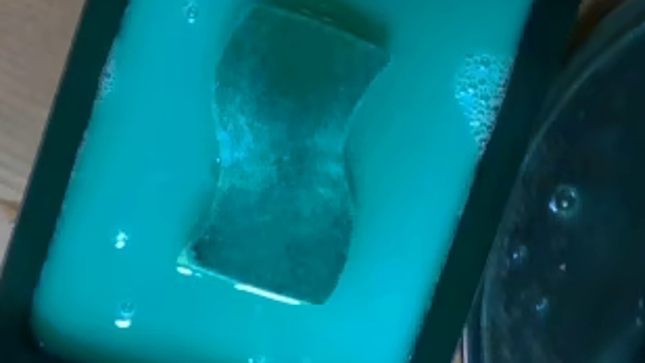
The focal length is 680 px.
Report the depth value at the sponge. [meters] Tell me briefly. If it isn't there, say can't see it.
Roughly 0.285 meters from the viewpoint.
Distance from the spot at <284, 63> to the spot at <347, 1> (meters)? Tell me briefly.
It's about 0.046 meters.
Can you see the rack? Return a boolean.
false
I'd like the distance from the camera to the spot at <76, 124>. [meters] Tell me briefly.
It's roughly 0.286 meters from the lens.
